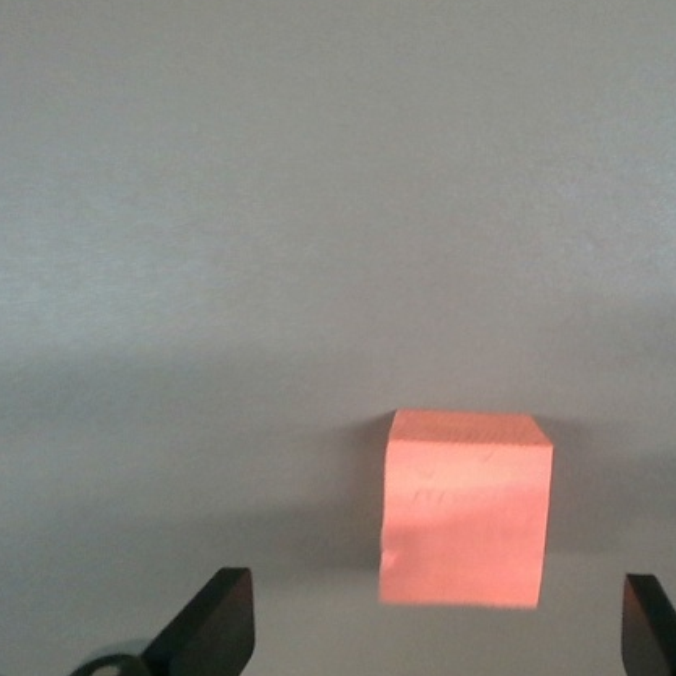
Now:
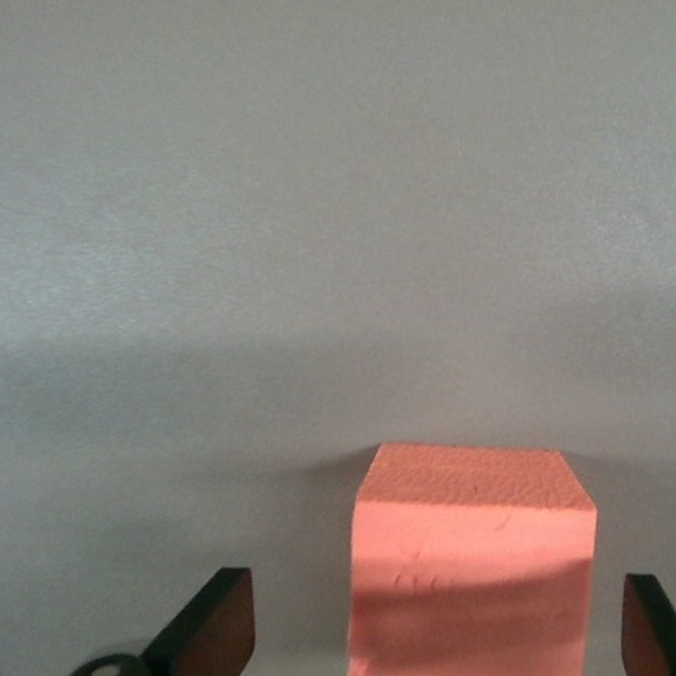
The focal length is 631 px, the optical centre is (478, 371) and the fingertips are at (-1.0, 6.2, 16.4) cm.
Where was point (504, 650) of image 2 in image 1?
[491, 544]
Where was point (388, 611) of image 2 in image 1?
[409, 517]
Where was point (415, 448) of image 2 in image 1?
[423, 412]
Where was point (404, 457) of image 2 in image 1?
[416, 417]
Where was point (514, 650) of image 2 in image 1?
[498, 544]
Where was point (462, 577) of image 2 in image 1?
[461, 492]
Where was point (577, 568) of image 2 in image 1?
[540, 485]
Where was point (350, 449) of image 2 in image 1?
[372, 414]
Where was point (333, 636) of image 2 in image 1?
[359, 556]
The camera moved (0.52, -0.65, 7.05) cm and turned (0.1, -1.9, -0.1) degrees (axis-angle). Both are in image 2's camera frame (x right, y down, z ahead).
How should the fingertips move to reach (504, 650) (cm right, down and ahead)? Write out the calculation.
Match in image 1: (491, 544)
Lens distortion: small
With the camera's turn undone = (491, 544) rotated by (-0.1, 1.9, 0.1) degrees = (512, 545)
Parallax in y = 545 − 650 = -105 px
Pixels from centre = 545 − 371 = 174 px
Depth = (focal length × move down − pixels from centre × move ahead) ÷ parallax = (631 × (-0.65) − 174 × 7.05) ÷ (-105) = (-410.15 − 1226.7) ÷ (-105) = -1636.85 ÷ (-105) = 15.6 cm
Right of the camera = (x − centre x) × depth ÷ focal length = (504 − 478) × 15.6 ÷ 631 = 0.6 cm
Down from the camera = (y − centre y) × depth ÷ focal length = (650 − 371) × 15.6 ÷ 631 = 6.9 cm
From the fingertips = (right, down, depth) − fingertips = (0.6, 6.9, 15.6) − (-1.0, 6.2, 16.4) = (1.6, 0.7, -0.8) cm
Between the fingers? yes
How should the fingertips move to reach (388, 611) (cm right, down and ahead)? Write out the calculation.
Match in image 1: (409, 517)
Lens distortion: small
With the camera's turn undone = (409, 517) rotated by (-0.1, 1.9, 0.1) degrees = (430, 518)
Parallax in y = 518 − 611 = -93 px
Pixels from centre = 518 − 371 = 147 px
Depth = (focal length × move down − pixels from centre × move ahead) ÷ parallax = (631 × (-0.65) − 147 × 7.05) ÷ (-93) = (-410.15 − 1036.35) ÷ (-93) = -1446.5 ÷ (-93) = 15.6 cm
Right of the camera = (x − centre x) × depth ÷ focal length = (388 − 478) × 15.6 ÷ 631 = -2.2 cm
Down from the camera = (y − centre y) × depth ÷ focal length = (611 − 371) × 15.6 ÷ 631 = 5.9 cm
From the fingertips = (right, down, depth) − fingertips = (-2.2, 5.9, 15.6) − (-1.0, 6.2, 16.4) = (-1.2, -0.3, -0.8) cm
Between the fingers? yes
